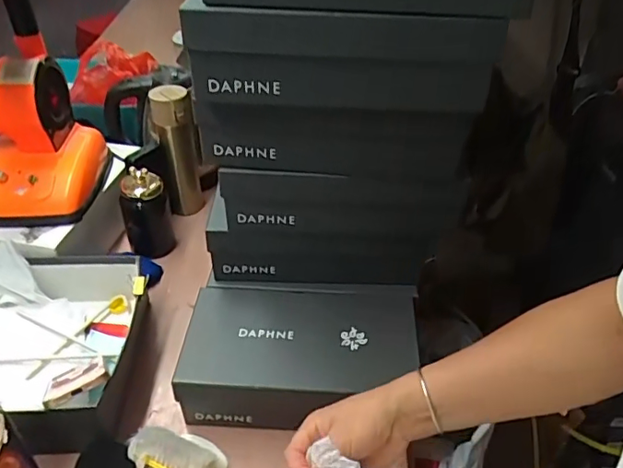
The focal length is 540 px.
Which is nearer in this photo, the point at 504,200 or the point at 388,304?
the point at 388,304

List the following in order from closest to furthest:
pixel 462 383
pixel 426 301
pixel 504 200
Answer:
pixel 462 383
pixel 504 200
pixel 426 301

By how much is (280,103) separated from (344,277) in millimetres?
285

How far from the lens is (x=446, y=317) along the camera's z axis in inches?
50.41

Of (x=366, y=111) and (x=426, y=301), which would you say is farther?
(x=426, y=301)

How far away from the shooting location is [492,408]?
1.498 ft

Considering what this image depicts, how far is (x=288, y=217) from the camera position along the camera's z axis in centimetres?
67.0

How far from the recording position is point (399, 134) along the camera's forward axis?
0.594 m

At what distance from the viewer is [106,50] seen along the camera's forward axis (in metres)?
1.088

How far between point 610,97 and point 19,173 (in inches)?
39.77

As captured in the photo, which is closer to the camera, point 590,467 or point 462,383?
point 462,383

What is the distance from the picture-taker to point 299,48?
50.2 centimetres

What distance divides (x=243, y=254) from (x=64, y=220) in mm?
298

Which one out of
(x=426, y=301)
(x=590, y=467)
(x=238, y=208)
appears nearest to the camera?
(x=238, y=208)

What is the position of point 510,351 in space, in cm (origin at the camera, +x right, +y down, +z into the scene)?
(16.7, 9.9, 45.0)

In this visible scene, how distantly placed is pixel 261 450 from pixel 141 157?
1.706ft

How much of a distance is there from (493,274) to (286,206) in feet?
2.433

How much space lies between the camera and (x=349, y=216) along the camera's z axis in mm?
664

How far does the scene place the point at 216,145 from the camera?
0.615 meters

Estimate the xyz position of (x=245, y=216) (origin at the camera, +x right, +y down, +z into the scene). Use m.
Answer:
(-0.083, -0.023, 0.672)

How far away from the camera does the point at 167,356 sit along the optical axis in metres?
0.793

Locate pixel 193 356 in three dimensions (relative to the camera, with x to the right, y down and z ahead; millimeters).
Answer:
(-143, 148, 646)

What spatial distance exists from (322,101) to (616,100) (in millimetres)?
703
